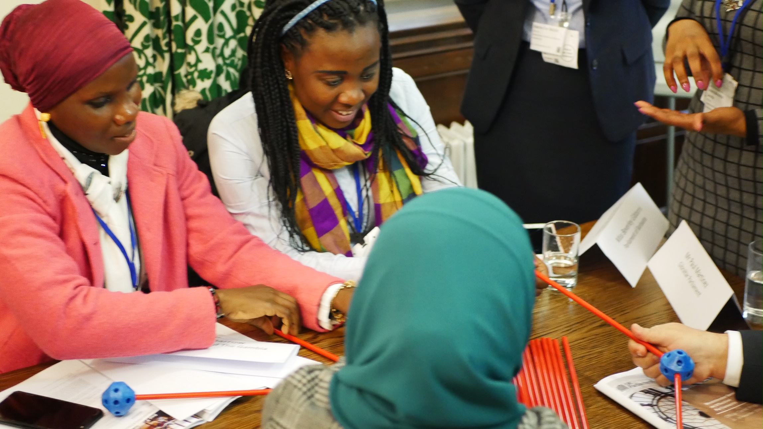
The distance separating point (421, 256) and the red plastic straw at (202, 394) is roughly 0.6 m.
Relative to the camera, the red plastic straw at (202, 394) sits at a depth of 1.5 m.
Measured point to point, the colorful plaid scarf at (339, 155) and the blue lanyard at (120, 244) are 0.5 m apart.
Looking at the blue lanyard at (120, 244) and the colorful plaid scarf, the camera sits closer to the blue lanyard.
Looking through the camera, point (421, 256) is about 1.1 m away.
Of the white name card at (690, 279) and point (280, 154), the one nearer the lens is the white name card at (690, 279).
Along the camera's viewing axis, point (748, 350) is 1.5 m out.
